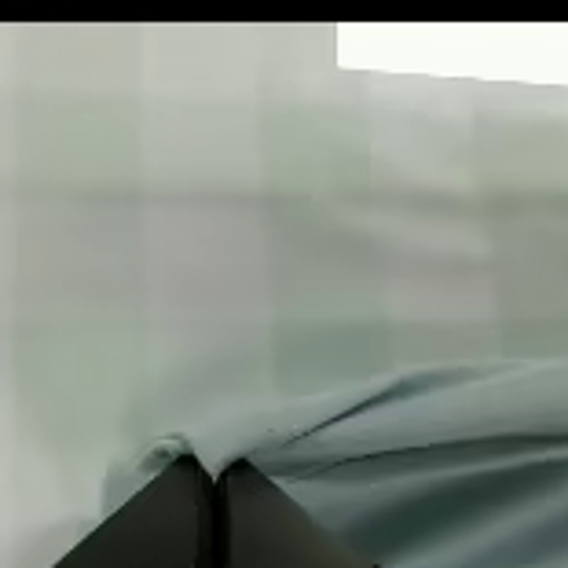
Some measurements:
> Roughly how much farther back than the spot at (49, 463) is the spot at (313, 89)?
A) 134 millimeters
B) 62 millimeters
B) 62 millimeters
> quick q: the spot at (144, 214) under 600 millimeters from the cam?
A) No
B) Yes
B) Yes
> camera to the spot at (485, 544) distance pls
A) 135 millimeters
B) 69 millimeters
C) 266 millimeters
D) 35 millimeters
C) 266 millimeters
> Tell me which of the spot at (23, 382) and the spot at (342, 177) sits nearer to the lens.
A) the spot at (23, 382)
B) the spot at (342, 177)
A) the spot at (23, 382)
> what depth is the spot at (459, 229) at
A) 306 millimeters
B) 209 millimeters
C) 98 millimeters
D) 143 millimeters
A) 306 millimeters
